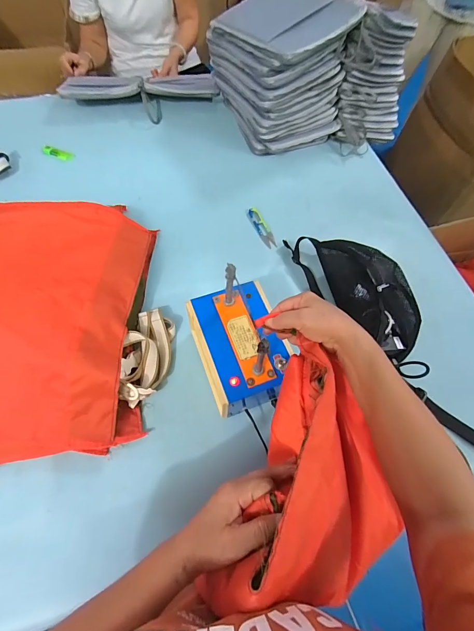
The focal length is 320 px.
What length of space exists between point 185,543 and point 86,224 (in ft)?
1.77

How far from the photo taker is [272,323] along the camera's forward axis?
399 mm

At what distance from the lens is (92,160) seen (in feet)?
2.68

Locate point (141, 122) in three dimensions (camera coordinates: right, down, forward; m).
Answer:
(-0.259, -0.527, 0.876)

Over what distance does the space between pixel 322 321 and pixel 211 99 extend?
0.86 meters

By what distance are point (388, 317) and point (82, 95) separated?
0.88m

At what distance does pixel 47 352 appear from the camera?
0.47 m

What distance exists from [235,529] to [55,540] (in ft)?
1.15

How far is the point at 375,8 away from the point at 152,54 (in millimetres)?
810

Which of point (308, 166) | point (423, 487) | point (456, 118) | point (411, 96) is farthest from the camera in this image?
point (411, 96)

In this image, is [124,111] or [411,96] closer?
[124,111]

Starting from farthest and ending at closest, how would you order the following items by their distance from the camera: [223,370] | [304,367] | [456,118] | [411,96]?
1. [411,96]
2. [456,118]
3. [223,370]
4. [304,367]

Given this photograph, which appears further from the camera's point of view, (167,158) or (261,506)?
(167,158)

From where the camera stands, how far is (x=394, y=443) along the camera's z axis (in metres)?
0.32

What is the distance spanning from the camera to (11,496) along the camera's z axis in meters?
0.48

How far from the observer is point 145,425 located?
53.3 centimetres

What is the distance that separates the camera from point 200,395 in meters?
0.56

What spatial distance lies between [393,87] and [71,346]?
944 mm

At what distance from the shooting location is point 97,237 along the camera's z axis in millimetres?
598

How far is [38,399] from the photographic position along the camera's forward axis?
468 millimetres

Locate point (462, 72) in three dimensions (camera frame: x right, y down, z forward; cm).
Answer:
(82.1, -88.3, 117.1)

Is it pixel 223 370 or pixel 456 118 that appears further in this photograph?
pixel 456 118

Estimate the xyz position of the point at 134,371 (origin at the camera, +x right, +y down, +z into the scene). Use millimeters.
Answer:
(-174, 95, 547)
